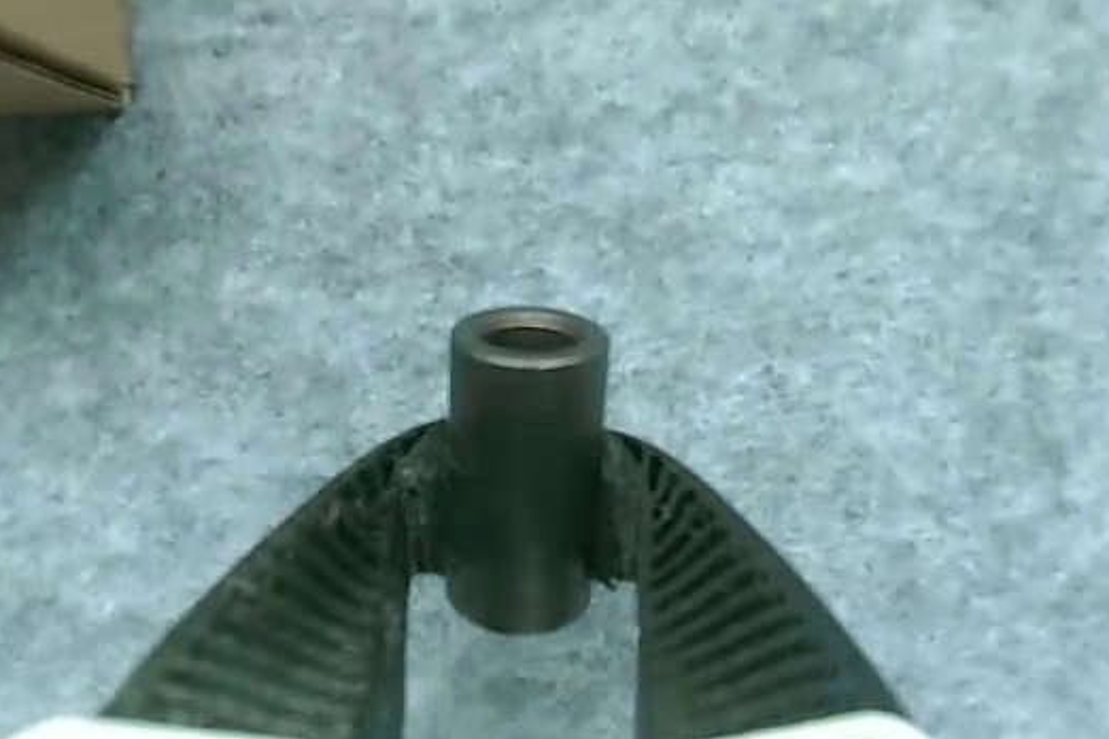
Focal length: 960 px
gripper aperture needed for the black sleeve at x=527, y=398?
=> 1.7 cm
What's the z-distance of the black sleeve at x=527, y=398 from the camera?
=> 10.7 cm
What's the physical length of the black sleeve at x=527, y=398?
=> 3.9 cm
